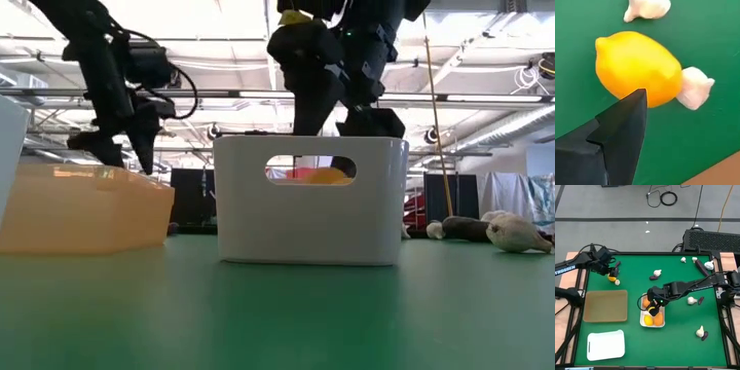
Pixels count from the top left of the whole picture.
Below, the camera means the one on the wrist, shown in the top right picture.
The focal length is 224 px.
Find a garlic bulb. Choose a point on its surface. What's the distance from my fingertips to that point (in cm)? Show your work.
Where the fingertips would meet: at (694, 102), depth ≈ 11.0 cm
Garlic bulb: at (694, 87), depth ≈ 18.5 cm
Forward = object depth − fingertip depth = 18.5 − 11.0 = 7.5 cm
Right of the fingertips ≈ 0.7 cm
Down from the fingertips ≈ 0.1 cm
Total distance = √(forward² + right² + down²) = √(7.5² + 0.7² + 0.1²) = 7.5 cm
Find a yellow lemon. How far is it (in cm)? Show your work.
Pixel: (637, 68)
Edge pixels: (595, 69), (681, 69)
Apparent span = 681 − 595 = 86 px
Actual span ≈ 6.2 cm
Depth = focal length × actual span ÷ apparent span = 224 × 6.2 ÷ 86 = 16.1 cm
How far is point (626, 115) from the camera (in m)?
0.08
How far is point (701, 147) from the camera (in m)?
0.22
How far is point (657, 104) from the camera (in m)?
0.16
